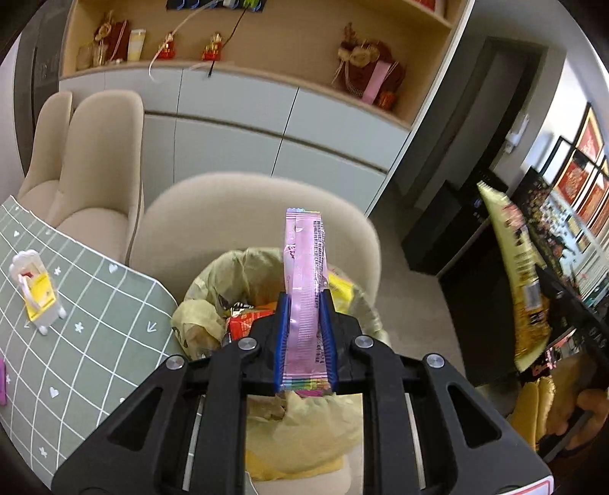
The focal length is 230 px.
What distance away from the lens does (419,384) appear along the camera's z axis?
6.0 centimetres

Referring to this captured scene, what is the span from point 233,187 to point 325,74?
2.834 ft

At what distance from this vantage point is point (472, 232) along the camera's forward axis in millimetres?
1413

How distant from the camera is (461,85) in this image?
153.8 cm

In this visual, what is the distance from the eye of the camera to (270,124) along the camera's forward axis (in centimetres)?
72.1

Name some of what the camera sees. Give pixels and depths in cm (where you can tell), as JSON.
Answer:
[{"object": "tabletop", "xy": [95, 305]}, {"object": "bin", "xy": [213, 289], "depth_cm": 25.2}, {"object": "pink wrapper", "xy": [305, 274], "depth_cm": 12.1}, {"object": "chair", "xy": [228, 213], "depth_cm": 27.8}]

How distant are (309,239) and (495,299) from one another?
1756 mm

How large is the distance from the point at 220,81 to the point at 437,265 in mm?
1891

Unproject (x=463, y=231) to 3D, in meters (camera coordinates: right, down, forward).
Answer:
(1.177, -0.086, 1.416)

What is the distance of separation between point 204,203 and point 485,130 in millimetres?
2920

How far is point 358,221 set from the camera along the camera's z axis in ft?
1.084

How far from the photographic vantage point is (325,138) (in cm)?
75.0

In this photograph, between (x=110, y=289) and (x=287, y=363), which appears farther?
(x=110, y=289)

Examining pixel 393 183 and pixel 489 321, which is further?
pixel 393 183

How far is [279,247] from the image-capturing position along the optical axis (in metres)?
0.317

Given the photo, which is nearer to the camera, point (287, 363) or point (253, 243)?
point (287, 363)

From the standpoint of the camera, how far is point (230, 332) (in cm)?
21.5

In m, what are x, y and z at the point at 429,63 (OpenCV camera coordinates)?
(0.464, -0.654, 0.567)
